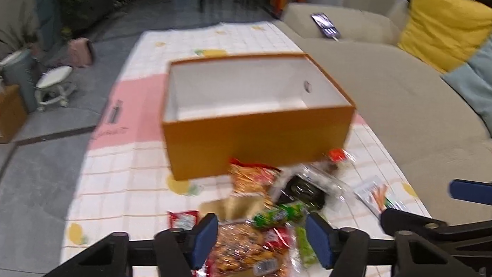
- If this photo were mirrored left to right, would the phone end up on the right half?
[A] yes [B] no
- B
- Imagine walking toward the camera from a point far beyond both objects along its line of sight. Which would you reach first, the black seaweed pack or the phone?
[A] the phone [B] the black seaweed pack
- A
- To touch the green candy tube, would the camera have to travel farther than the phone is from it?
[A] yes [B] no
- B
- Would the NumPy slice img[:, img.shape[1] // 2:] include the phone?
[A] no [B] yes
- B
